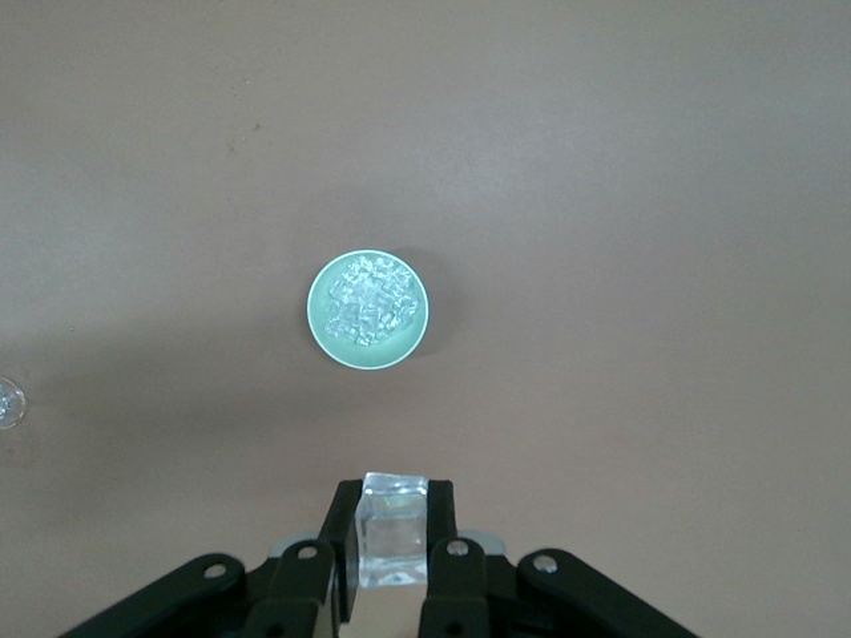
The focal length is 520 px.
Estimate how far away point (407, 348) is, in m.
0.58
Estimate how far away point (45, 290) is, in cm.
61.5
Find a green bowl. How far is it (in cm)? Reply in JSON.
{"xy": [379, 355], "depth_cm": 59.3}
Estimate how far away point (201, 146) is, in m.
0.59
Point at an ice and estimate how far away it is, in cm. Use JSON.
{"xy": [391, 512], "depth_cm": 14.9}
